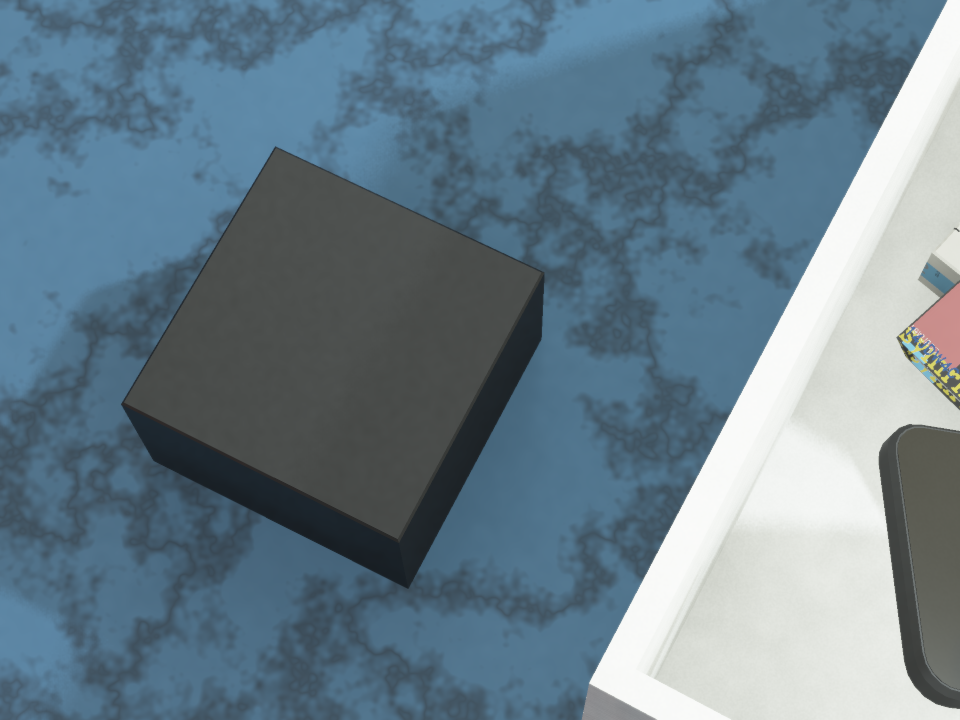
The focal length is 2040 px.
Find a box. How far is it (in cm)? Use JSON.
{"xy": [339, 365], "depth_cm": 65.0}
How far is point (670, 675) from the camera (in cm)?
67.8
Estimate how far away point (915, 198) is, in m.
0.734
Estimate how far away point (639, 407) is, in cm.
71.2
